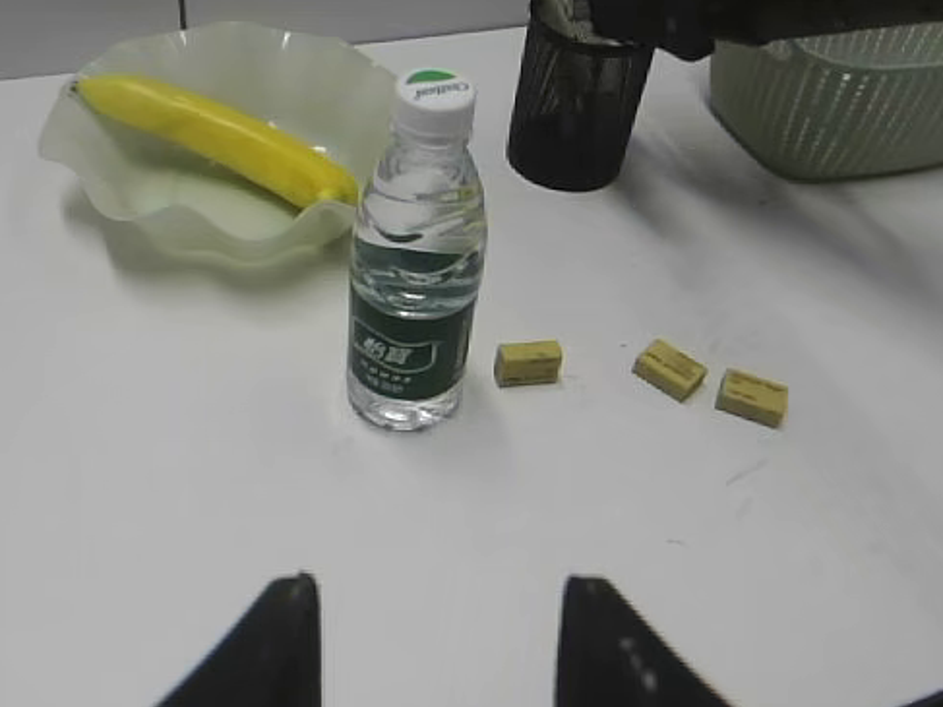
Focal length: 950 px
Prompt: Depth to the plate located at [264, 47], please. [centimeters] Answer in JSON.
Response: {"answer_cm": 61.1}

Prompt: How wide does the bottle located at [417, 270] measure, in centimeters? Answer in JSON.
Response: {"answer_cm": 5.5}

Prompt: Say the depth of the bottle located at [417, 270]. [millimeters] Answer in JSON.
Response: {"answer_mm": 392}

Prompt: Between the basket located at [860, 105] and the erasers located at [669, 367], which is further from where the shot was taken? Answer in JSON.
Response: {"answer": "basket"}

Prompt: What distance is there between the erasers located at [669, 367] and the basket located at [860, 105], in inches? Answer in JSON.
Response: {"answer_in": 9.2}

